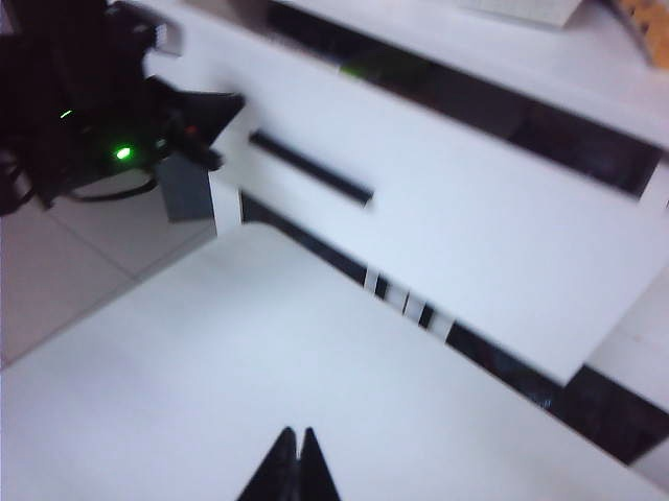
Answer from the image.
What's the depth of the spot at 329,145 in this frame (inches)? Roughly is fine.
Depth: 19 inches.
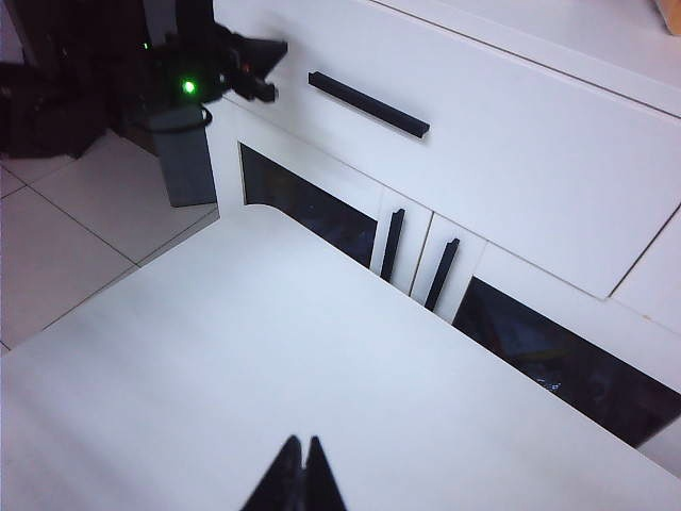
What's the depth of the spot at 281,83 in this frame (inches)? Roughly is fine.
Depth: 24 inches.
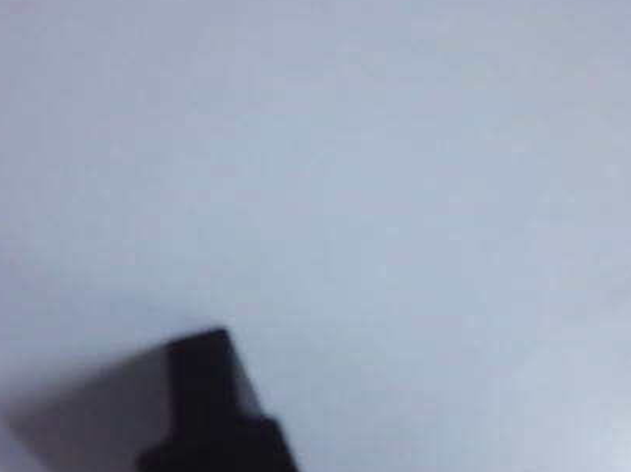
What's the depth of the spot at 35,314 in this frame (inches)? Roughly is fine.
Depth: 3 inches.
